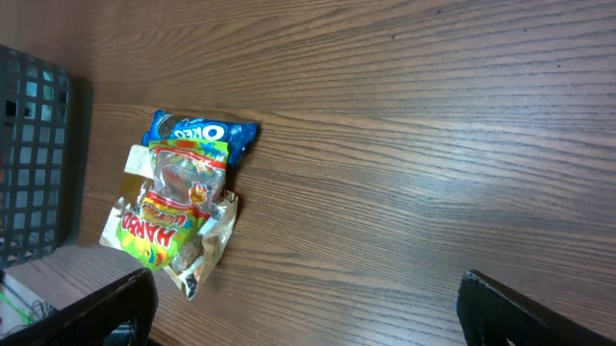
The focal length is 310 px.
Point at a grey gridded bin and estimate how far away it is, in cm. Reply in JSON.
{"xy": [45, 106], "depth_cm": 51.7}
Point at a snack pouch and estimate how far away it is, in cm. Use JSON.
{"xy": [171, 128], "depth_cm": 42.3}
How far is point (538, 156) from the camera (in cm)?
25.9
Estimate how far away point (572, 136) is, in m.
0.25
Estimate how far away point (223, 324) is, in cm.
42.0
